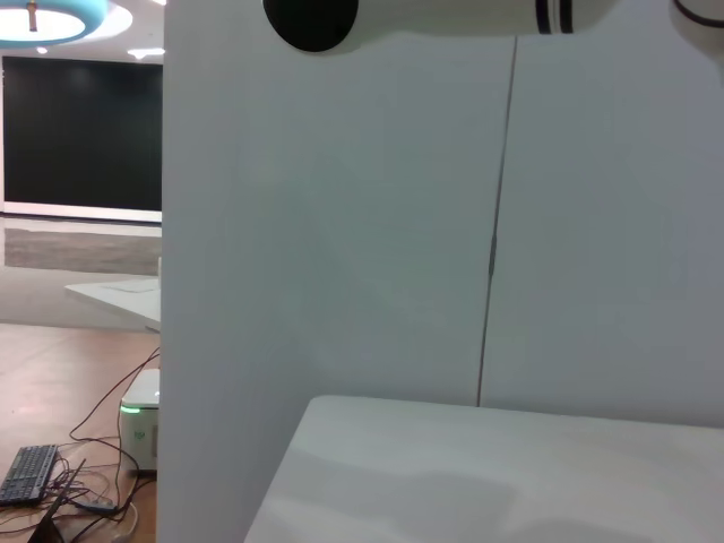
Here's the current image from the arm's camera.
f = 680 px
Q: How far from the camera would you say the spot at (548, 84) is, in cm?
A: 71.2 centimetres
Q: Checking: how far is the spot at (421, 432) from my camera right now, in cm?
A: 68.4 centimetres
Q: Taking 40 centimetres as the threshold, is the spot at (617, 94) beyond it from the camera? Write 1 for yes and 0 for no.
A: 1
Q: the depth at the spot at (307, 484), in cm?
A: 56.5 centimetres
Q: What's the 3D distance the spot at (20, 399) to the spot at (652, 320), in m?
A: 2.448 metres
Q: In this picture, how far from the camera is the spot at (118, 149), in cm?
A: 476.8 centimetres
